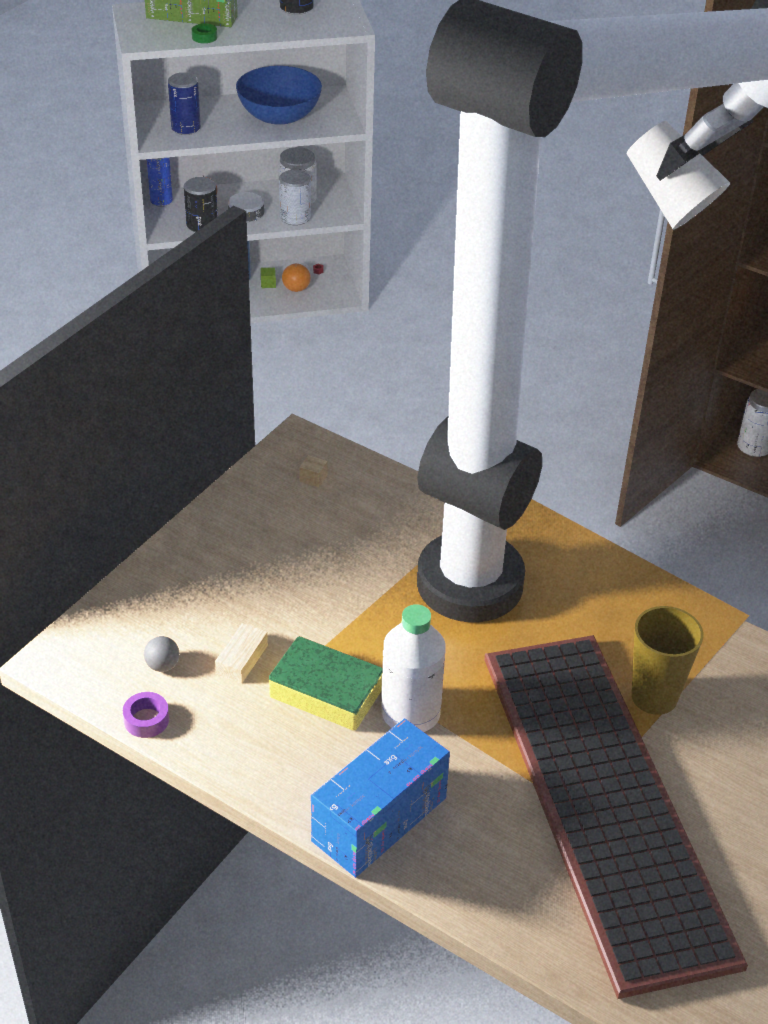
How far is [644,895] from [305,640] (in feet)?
1.520

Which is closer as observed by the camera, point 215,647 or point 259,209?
point 215,647

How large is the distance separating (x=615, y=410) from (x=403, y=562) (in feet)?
5.960

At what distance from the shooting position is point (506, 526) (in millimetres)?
1728

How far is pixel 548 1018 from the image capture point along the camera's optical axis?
2487mm

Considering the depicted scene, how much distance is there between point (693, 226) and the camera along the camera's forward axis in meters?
2.874

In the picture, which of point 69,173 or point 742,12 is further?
point 69,173

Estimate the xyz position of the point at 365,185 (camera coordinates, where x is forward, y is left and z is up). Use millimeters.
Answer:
(3623, 43, 753)

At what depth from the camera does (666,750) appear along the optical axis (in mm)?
1690

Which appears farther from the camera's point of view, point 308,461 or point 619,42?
point 308,461

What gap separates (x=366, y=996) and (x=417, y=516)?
37.44 inches

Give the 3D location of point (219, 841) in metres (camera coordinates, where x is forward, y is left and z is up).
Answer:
(2.642, 0.277, -0.554)

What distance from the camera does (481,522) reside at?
1.743 m

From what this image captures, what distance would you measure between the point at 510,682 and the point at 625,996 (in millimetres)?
383

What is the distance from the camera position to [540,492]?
339.6 centimetres

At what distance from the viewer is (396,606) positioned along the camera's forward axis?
1.835 metres

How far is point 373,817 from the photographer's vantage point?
59.89 inches
